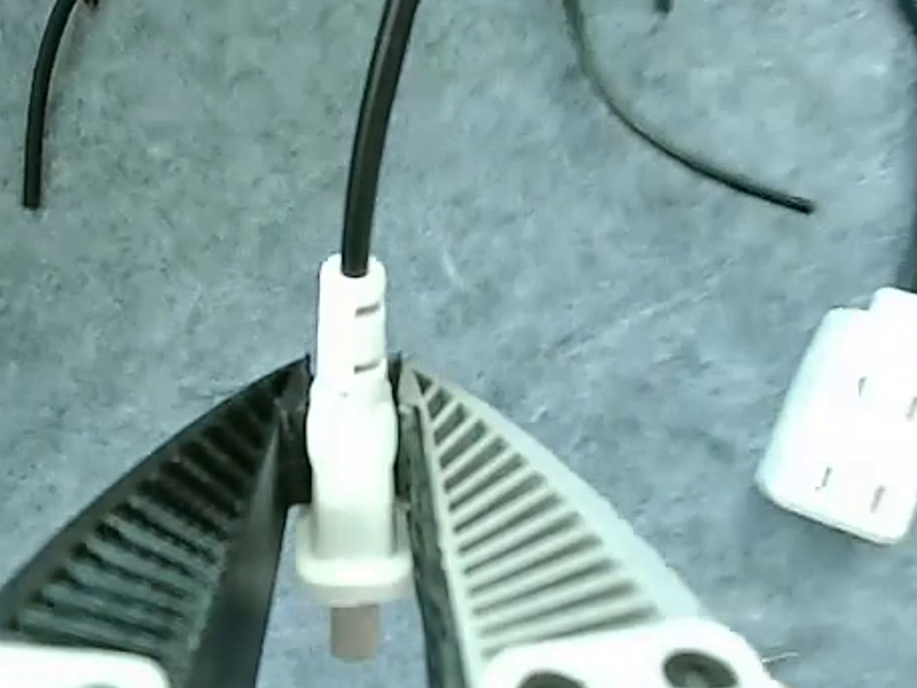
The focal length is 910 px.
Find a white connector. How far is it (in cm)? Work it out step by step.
Location: (869, 411)
Endpoints: (824, 522), (916, 297)
Apparent size = √((916 − 824)² + (522 − 297)²) = 243 px
True size ≈ 5.7 cm
Distance = focal length × true size ÷ apparent size = 910 × 5.7 ÷ 243 = 21.3 cm
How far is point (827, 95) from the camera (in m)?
0.224
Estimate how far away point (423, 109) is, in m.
0.236
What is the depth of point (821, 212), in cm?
22.5
